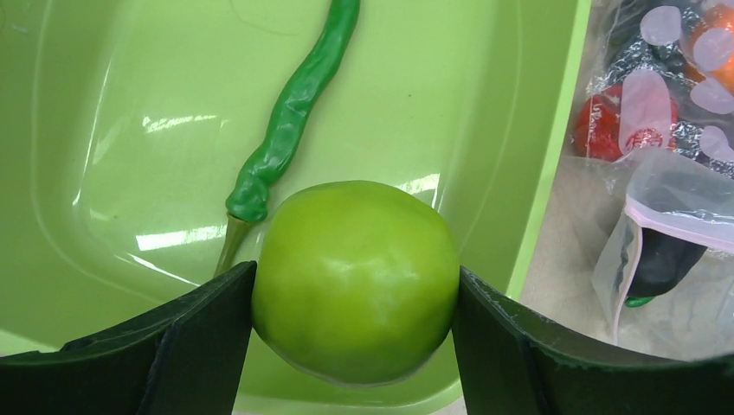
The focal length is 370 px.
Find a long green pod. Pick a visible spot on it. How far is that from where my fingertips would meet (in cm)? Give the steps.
Where the fingertips would meet: pixel (353, 270), depth ~ 14.8 cm
Long green pod: pixel (268, 162), depth ~ 22.6 cm
Ahead = object depth - fingertip depth = 22.6 - 14.8 = 7.8 cm
Right of the fingertips ~ -5.5 cm
Down from the fingertips ~ -5.3 cm
Distance = sqrt(ahead**2 + right**2 + down**2) = sqrt(7.8**2 + (-5.5)**2 + (-5.3)**2) = 10.9 cm
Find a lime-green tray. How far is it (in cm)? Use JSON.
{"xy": [144, 79], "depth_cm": 23.1}
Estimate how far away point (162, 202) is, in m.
0.231
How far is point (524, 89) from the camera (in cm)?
22.8
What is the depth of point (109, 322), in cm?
17.8
